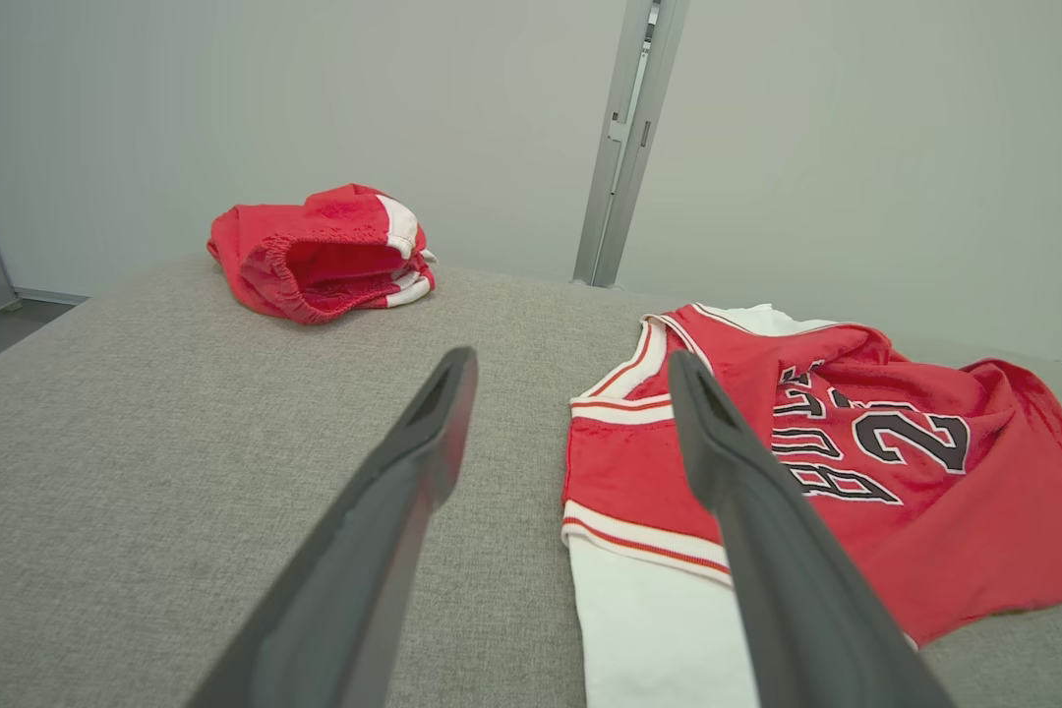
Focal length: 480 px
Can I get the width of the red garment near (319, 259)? 147 mm
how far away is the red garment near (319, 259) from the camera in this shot 330 mm
